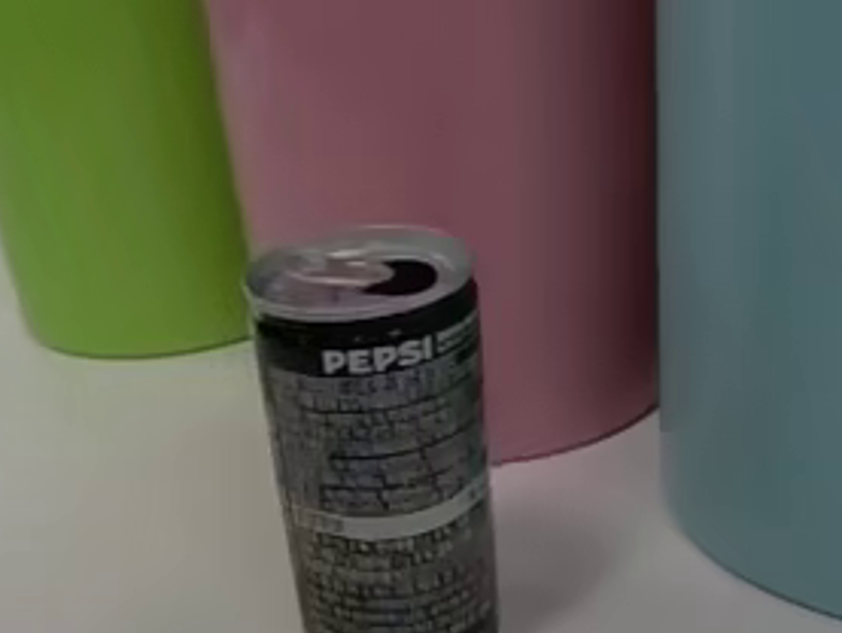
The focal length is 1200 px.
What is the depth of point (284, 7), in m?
0.335
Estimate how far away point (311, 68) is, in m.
0.341
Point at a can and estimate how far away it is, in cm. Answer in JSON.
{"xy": [369, 369], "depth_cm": 25.4}
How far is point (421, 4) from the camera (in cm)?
31.8
